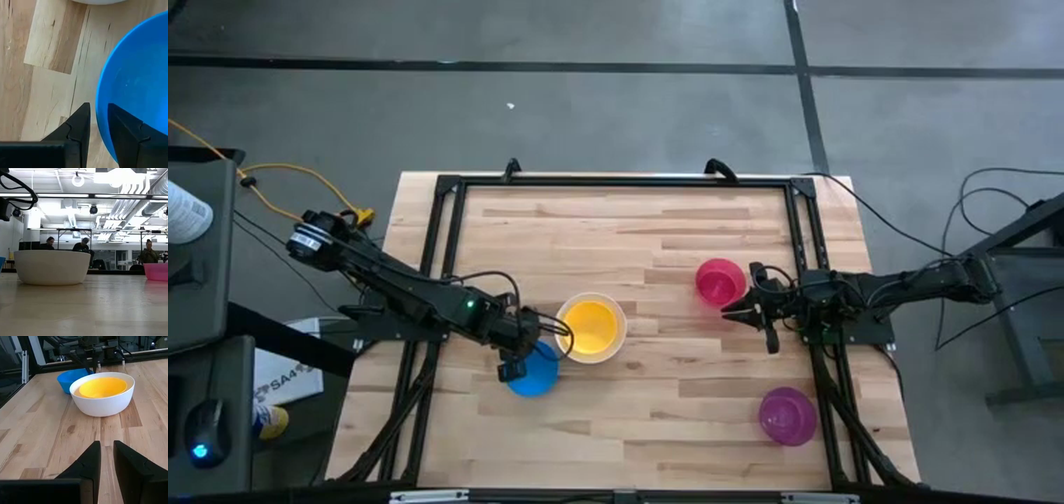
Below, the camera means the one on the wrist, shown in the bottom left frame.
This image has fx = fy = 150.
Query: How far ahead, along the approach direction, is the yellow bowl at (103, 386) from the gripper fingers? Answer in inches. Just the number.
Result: 12.9
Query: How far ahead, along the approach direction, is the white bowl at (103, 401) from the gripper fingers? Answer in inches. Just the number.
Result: 8.2
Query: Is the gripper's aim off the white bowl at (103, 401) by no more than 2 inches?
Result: yep
